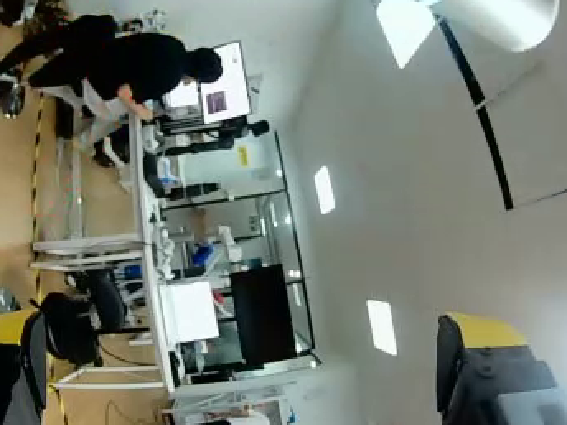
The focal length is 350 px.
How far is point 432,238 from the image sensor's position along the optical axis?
98.08 inches

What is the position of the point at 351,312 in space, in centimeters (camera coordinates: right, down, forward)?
(92.2, 133.2, 445.0)

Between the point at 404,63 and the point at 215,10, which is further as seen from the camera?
the point at 215,10

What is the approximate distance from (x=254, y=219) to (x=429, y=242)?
3585 mm

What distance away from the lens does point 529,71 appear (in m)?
1.268

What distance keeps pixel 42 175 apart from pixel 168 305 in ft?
3.861

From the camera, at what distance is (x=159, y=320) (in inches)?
65.74

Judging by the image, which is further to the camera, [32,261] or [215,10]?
[215,10]

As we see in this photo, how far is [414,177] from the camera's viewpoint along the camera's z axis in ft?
8.613

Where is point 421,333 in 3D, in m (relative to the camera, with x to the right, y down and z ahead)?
(1.219, 1.081, 2.767)

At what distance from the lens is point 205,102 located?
2.371 metres

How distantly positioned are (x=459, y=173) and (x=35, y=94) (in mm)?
2836

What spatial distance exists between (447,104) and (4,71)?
2.554m

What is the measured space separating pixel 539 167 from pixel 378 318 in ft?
8.822

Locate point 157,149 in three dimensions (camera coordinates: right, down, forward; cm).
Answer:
(-76.0, -37.6, 197.9)

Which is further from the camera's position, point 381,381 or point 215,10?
point 381,381

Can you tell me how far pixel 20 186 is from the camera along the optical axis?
1.574 metres

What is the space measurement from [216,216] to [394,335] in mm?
3542

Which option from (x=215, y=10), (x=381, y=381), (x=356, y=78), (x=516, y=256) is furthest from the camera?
(x=381, y=381)

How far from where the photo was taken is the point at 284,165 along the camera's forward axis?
5.893 m

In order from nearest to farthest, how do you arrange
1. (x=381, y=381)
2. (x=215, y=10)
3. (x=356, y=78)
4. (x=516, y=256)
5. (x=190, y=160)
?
(x=516, y=256)
(x=215, y=10)
(x=356, y=78)
(x=381, y=381)
(x=190, y=160)

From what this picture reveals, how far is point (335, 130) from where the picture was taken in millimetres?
4180

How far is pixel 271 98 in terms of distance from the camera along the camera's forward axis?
5.163m
